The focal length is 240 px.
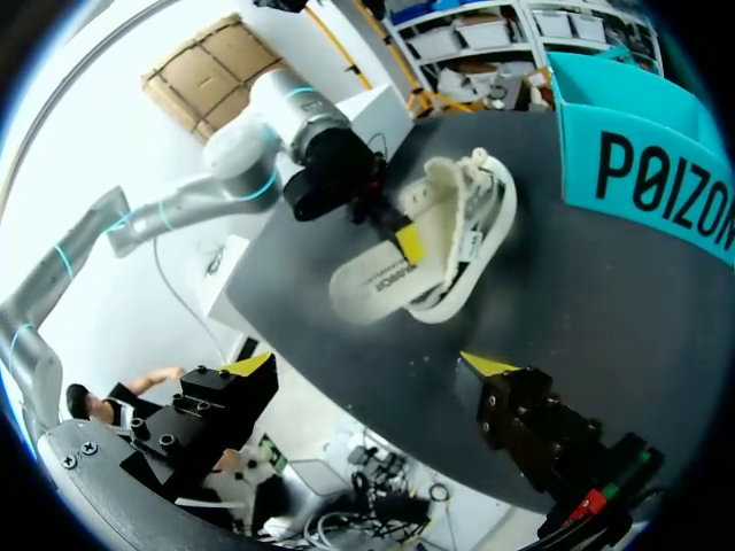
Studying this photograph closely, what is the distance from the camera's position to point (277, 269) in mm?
547

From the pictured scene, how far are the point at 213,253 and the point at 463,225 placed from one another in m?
1.535

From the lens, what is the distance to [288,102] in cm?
24.8

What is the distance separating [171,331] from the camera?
119.0 centimetres

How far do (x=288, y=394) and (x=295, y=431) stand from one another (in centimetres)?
23.9

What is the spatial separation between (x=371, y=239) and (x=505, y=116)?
0.434 meters

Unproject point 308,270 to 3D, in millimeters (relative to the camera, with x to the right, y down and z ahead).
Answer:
(-116, -2, 476)

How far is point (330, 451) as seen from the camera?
2.842 ft

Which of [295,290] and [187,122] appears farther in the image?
[187,122]

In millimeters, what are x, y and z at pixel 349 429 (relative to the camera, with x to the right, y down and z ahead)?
(-72, 684, 887)

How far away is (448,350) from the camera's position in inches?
10.04

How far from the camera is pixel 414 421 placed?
0.754 feet

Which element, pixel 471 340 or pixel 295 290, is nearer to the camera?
pixel 471 340

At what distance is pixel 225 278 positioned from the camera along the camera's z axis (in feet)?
3.619

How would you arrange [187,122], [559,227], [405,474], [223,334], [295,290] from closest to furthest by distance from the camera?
[559,227], [295,290], [405,474], [187,122], [223,334]

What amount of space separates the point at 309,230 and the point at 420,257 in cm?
36.8

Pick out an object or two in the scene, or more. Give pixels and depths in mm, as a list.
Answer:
- shoe (477, 225): 250 mm

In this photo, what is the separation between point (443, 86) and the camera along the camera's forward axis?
1898 millimetres
